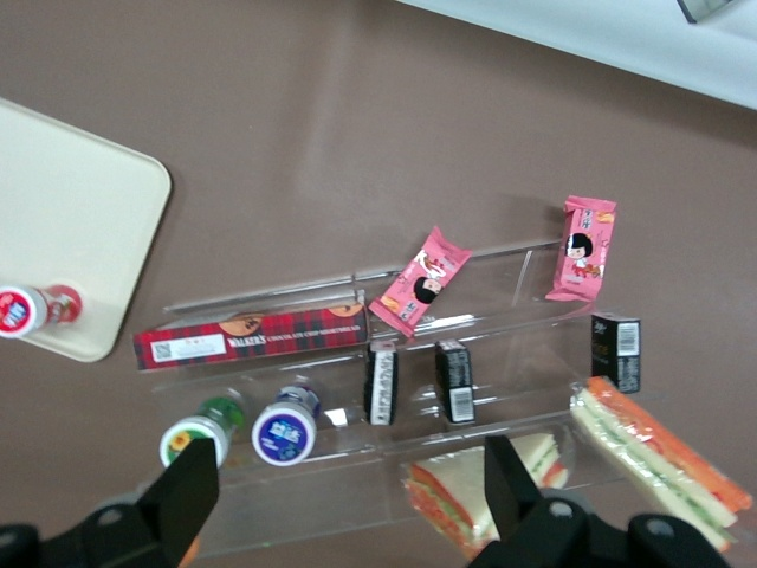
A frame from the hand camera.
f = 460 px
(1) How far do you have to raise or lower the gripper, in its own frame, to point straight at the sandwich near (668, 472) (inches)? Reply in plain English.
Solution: The gripper's vertical error to the sandwich near (668, 472), expressed in its own frame, is 5 inches down.
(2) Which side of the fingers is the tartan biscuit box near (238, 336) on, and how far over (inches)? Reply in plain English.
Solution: With respect to the gripper tips, the lateral displacement of the tartan biscuit box near (238, 336) is 6 inches to the left.
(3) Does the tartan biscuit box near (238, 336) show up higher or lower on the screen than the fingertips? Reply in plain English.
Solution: The tartan biscuit box near (238, 336) is higher in the photo.
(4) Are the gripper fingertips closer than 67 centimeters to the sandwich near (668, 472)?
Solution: yes
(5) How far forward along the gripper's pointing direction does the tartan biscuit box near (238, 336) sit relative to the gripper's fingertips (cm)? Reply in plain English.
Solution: Along the gripper's pointing direction, the tartan biscuit box near (238, 336) lies ahead of the fingertips by 31 centimeters.
